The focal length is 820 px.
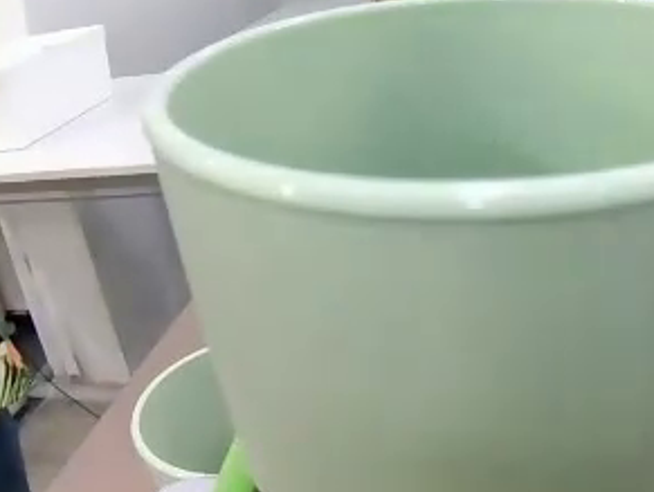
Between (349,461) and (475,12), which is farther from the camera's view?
(475,12)

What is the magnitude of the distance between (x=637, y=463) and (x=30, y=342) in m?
2.68

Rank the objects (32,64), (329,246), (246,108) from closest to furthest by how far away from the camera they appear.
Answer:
(329,246) < (246,108) < (32,64)

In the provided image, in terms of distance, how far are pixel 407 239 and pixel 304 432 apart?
27 millimetres

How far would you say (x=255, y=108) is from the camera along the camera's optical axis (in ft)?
0.35

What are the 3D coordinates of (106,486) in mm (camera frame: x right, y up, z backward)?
(-144, -156, -501)

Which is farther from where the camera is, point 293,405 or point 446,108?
point 446,108

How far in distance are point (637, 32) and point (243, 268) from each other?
6.9 centimetres

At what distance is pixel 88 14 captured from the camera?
2137 mm

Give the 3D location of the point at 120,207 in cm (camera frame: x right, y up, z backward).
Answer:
(-57.7, 9.7, -222.2)

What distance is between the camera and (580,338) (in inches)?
2.43

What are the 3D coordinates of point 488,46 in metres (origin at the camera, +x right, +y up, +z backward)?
(0.024, 0.030, -0.117)

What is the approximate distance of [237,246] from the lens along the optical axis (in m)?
0.07

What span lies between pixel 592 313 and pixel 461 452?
0.060 feet

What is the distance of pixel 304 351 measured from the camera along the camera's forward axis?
0.07m

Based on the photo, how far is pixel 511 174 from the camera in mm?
123

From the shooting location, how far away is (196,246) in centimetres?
7.6

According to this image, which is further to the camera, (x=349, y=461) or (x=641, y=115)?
(x=641, y=115)

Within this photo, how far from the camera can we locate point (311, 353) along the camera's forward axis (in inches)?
2.76

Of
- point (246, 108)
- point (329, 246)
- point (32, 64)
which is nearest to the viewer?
point (329, 246)

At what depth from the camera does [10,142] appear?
1343mm

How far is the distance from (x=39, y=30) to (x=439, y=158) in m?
2.01

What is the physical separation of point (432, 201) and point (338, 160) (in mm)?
60
